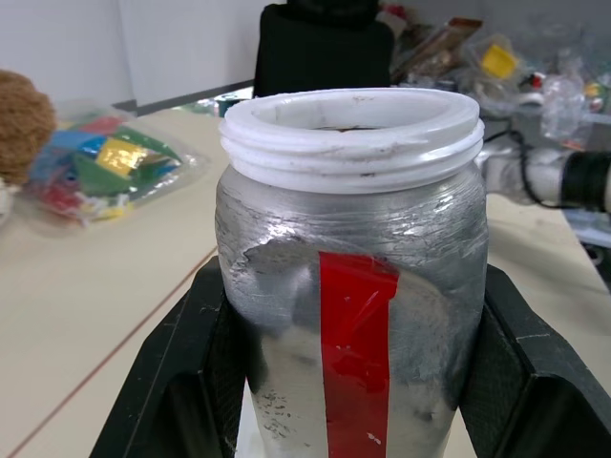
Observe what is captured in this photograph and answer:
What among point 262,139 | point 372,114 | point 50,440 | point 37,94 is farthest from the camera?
point 37,94

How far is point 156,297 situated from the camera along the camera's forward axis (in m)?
0.309

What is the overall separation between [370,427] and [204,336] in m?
0.035

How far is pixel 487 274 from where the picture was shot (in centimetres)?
7.6

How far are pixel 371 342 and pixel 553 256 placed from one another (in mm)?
428

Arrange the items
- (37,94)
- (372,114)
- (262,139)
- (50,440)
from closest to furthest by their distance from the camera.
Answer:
1. (262,139)
2. (372,114)
3. (50,440)
4. (37,94)

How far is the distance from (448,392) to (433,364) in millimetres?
10

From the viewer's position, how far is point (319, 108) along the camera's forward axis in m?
0.082

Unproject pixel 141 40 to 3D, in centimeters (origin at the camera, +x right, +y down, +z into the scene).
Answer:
(-35.1, -41.2, 80.6)

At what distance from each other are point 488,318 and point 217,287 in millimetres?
50

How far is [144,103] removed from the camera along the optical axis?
32.70 inches

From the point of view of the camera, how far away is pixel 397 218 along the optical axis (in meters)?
0.056

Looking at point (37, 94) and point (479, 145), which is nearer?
point (479, 145)

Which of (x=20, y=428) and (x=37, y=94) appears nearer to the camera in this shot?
(x=20, y=428)

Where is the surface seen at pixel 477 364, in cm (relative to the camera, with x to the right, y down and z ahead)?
(3.2, 2.5, 7.0)

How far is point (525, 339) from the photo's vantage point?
0.200ft

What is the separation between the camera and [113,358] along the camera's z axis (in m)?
0.253

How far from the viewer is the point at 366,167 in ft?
0.171

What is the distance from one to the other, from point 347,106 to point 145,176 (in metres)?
0.376

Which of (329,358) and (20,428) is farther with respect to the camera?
(20,428)

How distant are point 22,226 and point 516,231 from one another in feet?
1.766

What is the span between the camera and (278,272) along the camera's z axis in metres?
0.061

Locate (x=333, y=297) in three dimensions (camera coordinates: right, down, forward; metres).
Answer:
(0.005, 0.010, 0.059)
